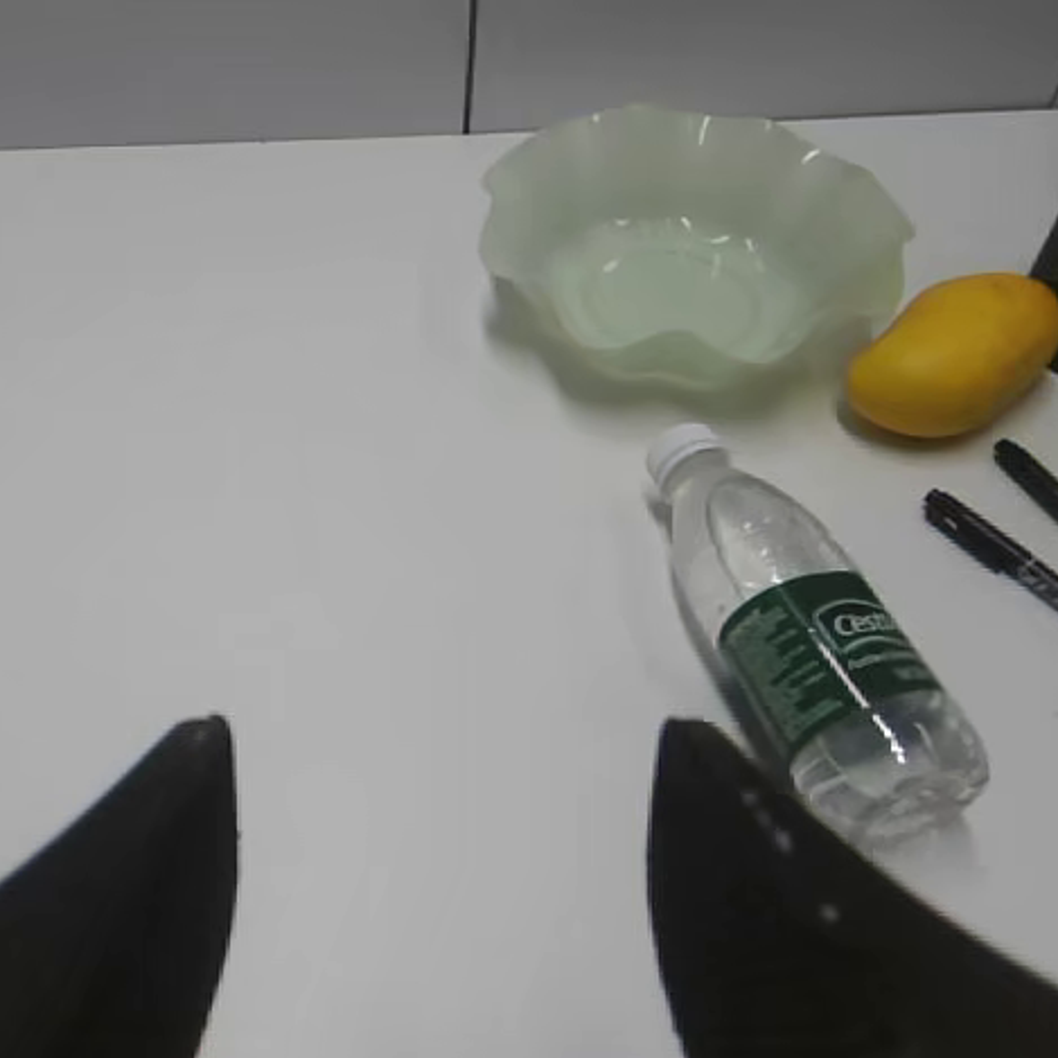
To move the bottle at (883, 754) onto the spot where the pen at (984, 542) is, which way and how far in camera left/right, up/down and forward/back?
9.0 cm right, 6.3 cm up, 11.4 cm forward
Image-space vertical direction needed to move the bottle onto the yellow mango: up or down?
Up
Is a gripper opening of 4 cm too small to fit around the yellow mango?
Yes
